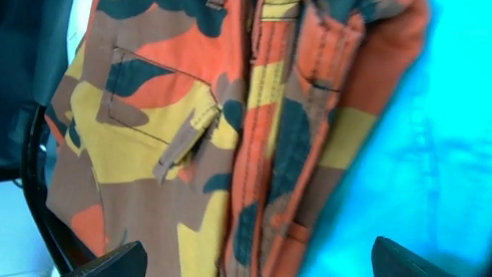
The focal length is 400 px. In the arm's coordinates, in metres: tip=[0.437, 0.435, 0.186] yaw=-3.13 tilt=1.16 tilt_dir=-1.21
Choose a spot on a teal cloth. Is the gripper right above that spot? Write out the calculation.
Teal cloth: at (451, 153)
Where the gripper would land: (336, 249)
Offset right in the image ≈ 0.059 m
Offset up in the image ≈ 0.036 m
Image right, in the arm's axes = (cos(yaw), sin(yaw)) = (cos(-3.13), sin(-3.13)) = (-1.000, -0.012)
Image up, in the arm's axes = (-sin(yaw), cos(yaw)) = (0.012, -1.000)
Move = offset right * image right + offset up * image up = 0.059 * (-1.000, -0.012) + 0.036 * (0.012, -1.000) = (-0.059, -0.037) m
Goal = tip + move = (0.437, 0.435) + (-0.059, -0.037) = (0.378, 0.398) m
Distance to move = sqrt((-0.059)^2 + (-0.037)^2) = 0.070 m
Lined up (within 0.02 m)? 0.070 >= 0.02, so no
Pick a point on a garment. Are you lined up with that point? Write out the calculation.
Garment: at (200, 153)
Where the gripper would land: (336, 249)
Offset right in the image ≈ -0.066 m
Offset up in the image ≈ 0.056 m
Image right, in the arm's axes = (cos(yaw), sin(yaw)) = (cos(-3.13), sin(-3.13)) = (-1.000, -0.012)
Image up, in the arm's axes = (-sin(yaw), cos(yaw)) = (0.012, -1.000)
Move = offset right * image right + offset up * image up = -0.066 * (-1.000, -0.012) + 0.056 * (0.012, -1.000) = (0.067, -0.055) m
Goal = tip + move = (0.437, 0.435) + (0.067, -0.055) = (0.504, 0.380) m
Distance to move = sqrt(0.067^2 + (-0.055)^2) = 0.087 m
Lined up (within 0.02 m)? 0.087 >= 0.02, so no
